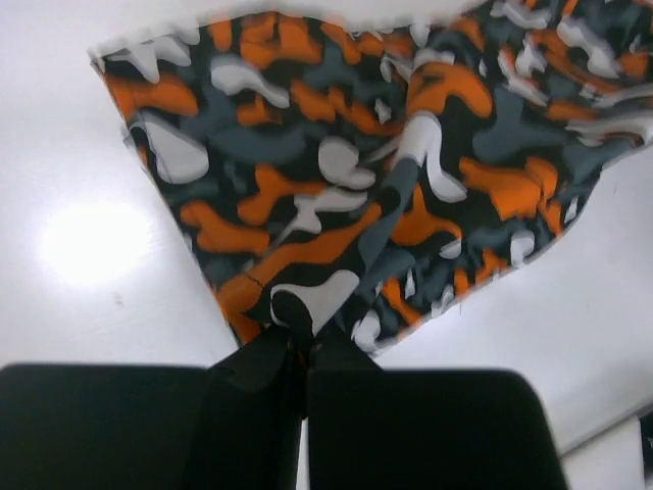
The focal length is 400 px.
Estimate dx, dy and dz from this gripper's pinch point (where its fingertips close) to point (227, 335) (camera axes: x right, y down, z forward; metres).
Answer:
(-0.091, 0.068, 0.241)

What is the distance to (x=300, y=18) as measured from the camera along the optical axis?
366 mm

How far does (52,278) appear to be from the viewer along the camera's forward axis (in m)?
0.34

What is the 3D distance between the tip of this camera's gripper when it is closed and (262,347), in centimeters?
6.1

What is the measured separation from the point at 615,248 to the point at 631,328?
0.13 metres

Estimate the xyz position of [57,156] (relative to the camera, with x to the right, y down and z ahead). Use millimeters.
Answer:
(-221, -76, 325)

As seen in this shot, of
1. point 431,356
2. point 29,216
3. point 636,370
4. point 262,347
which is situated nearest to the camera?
point 262,347

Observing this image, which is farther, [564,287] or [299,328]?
[564,287]

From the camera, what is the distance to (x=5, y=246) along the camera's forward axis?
0.32m

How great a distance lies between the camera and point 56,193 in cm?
32.9

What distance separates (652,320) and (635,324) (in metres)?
0.03

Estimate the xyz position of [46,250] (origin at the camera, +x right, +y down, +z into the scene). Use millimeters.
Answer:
(-235, 2, 332)

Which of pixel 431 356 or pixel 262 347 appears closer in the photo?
pixel 262 347

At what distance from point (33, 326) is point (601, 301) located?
0.66m

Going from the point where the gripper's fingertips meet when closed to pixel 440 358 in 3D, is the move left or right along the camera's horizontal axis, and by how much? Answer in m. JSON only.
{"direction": "right", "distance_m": 0.140}

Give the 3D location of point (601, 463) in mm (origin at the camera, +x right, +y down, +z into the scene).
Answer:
(401, 313, 578)

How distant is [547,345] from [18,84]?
62.5 centimetres

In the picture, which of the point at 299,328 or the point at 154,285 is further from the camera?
the point at 154,285

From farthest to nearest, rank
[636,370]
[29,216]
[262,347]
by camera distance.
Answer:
[636,370]
[29,216]
[262,347]

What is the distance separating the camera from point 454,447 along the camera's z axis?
0.099ft

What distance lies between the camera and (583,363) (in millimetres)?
547

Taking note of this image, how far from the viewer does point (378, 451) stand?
0.03m

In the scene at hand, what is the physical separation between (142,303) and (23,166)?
0.14 m

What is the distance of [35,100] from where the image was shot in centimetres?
31.5

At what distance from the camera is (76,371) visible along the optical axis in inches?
1.35

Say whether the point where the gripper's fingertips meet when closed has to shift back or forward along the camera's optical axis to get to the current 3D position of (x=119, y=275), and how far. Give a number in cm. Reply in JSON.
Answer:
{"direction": "forward", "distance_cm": 20.3}

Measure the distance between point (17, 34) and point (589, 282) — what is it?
660 millimetres
